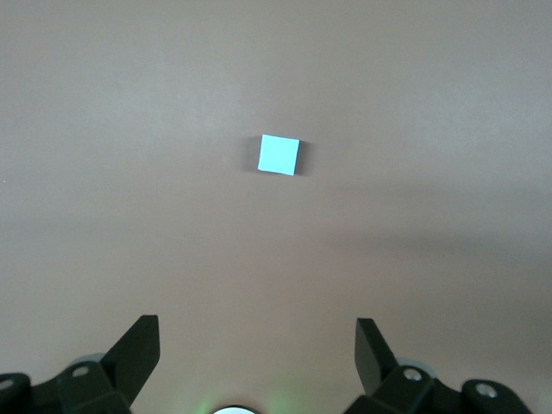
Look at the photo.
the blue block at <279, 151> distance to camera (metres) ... 0.550
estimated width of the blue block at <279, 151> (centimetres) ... 5.8
